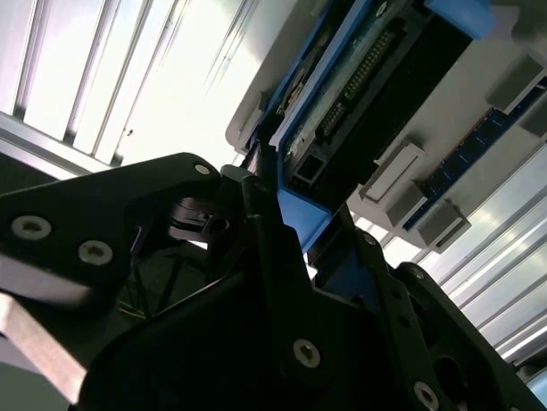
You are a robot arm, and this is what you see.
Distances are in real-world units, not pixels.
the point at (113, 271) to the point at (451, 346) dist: 9.0 cm
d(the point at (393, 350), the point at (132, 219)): 6.6 cm
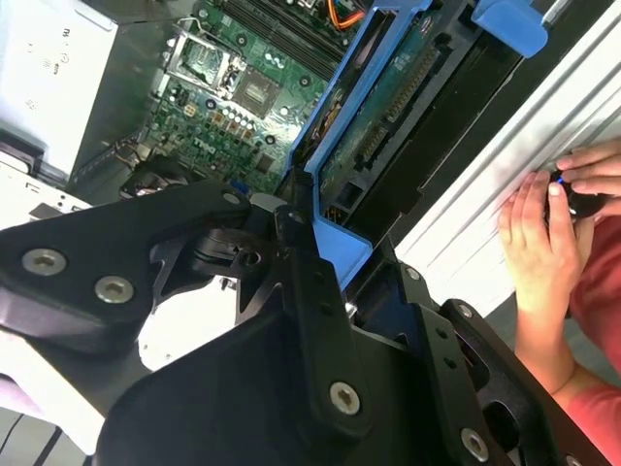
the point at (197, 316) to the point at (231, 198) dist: 54.1 cm
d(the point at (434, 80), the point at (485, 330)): 7.3 cm
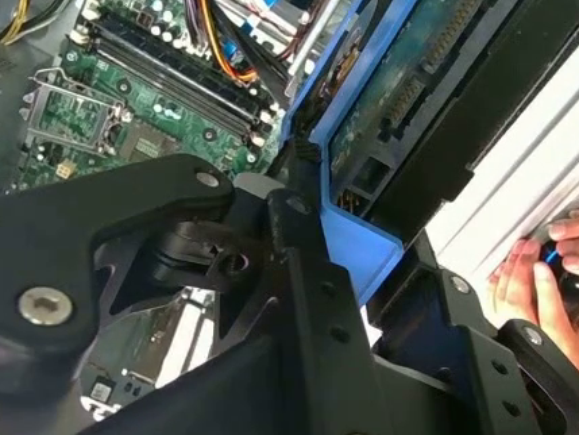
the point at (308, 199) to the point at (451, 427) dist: 5.9 cm
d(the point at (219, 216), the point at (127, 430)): 5.6 cm
